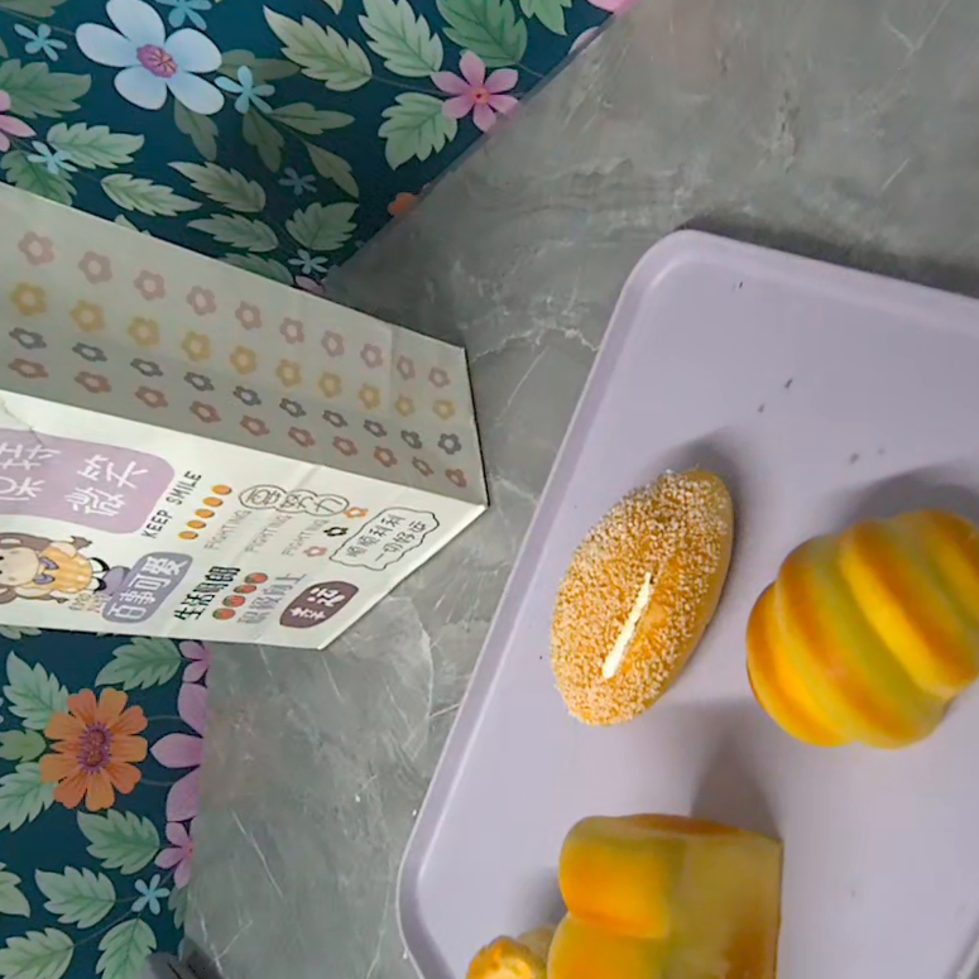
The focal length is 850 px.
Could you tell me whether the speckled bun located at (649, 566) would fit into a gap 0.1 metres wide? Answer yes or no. Yes
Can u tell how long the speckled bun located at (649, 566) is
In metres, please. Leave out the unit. 0.109
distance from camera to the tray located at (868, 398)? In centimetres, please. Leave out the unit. 31.7
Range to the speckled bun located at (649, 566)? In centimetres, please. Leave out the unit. 32.8
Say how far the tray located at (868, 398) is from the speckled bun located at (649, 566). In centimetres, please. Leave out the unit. 9.9
